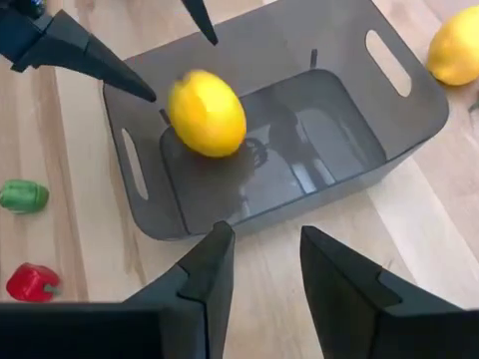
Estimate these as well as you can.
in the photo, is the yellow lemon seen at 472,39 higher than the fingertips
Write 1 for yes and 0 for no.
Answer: 1
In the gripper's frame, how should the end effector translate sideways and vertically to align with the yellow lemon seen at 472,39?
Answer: 16.2 centimeters right, then 7.1 centimeters up
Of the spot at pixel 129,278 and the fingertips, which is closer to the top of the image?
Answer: the fingertips
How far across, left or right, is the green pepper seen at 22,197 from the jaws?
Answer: 19.7 centimeters left
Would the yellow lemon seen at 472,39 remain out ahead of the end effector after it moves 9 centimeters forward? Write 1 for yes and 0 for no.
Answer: 1
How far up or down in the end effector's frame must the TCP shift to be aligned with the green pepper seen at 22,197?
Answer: 5.4 centimeters down
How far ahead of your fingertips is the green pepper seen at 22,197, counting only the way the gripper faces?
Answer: 15.4 centimeters
